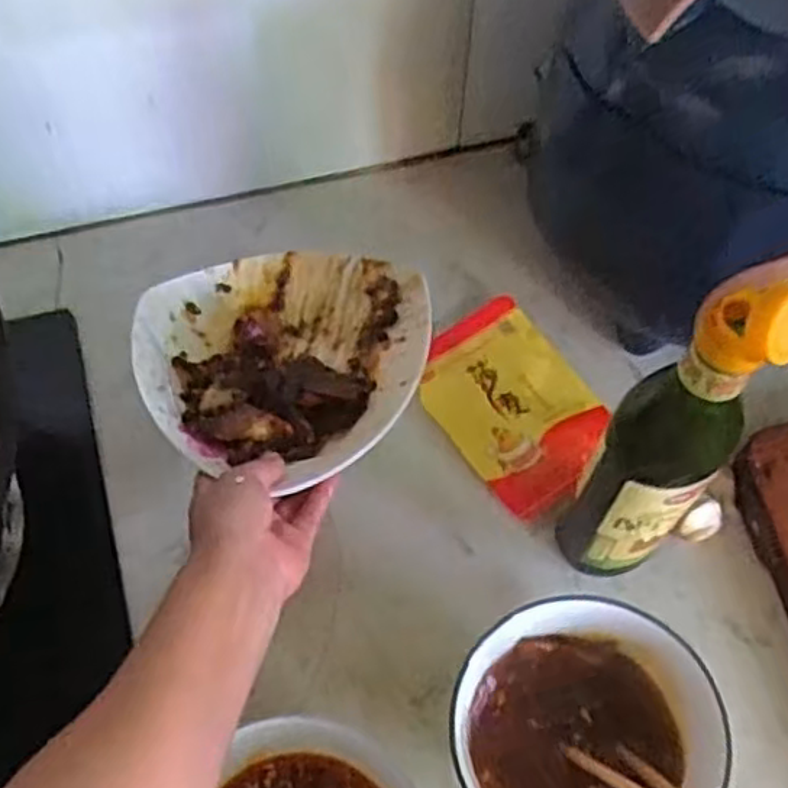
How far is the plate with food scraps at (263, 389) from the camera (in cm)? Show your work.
Edge pixels: (132, 362), (427, 362)
Physical size: about 19.6 cm
Size in pixels = 427 - 132 = 295 px
Focal length: about 880 px
Distance = focal length * physical size / size in pixels = 880 * 19.6 / 295 = 58.5 cm
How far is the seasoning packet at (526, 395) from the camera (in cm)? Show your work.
Edge pixels: (438, 334), (575, 492)
Physical size: about 14.4 cm
Size in pixels = sqrt((575 - 438)^2 + (492 - 334)^2) = 209 px
Distance = focal length * physical size / size in pixels = 880 * 14.4 / 209 = 60.6 cm
